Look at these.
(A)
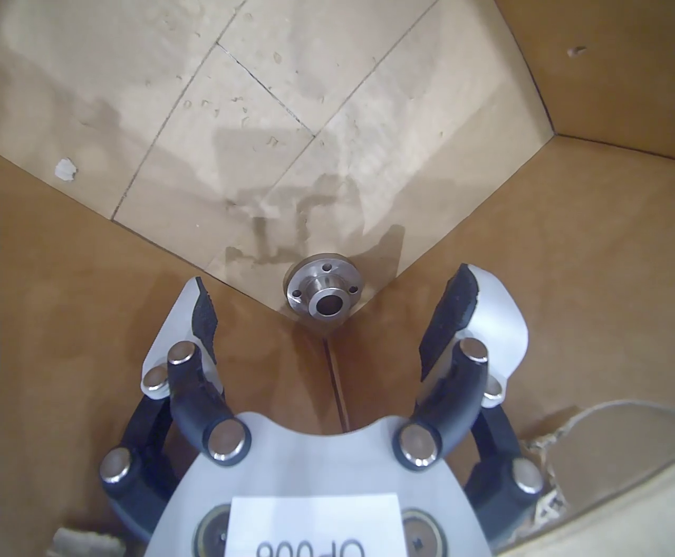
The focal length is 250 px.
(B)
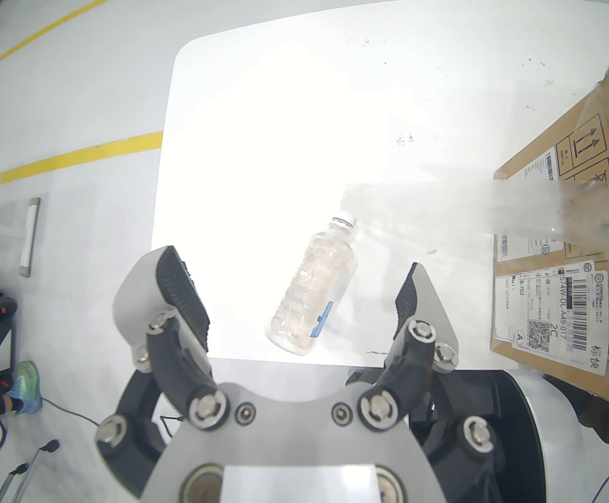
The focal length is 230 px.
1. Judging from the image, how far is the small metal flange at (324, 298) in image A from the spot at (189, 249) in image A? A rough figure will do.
About 11 centimetres, straight-line.
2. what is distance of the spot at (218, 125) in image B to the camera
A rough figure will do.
About 39 centimetres from the camera.
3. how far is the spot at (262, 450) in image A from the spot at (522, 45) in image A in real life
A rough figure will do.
That's roughly 23 centimetres.
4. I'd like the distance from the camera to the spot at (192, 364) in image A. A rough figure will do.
Roughly 8 centimetres from the viewpoint.
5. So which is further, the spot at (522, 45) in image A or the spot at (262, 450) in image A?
I think the spot at (522, 45) in image A.
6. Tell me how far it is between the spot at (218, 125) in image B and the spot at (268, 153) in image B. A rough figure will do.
Around 11 centimetres.
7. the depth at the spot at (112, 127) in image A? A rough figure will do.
The camera is 13 centimetres from the spot at (112, 127) in image A.
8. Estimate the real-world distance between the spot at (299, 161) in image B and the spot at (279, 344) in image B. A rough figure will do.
Estimated: 26 centimetres.
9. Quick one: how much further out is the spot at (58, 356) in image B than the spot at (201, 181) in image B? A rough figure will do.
Something like 71 centimetres.
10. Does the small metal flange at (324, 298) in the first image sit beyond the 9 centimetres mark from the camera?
yes
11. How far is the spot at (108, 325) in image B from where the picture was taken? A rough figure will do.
Looks like 105 centimetres.
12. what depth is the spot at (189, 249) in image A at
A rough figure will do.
18 centimetres.
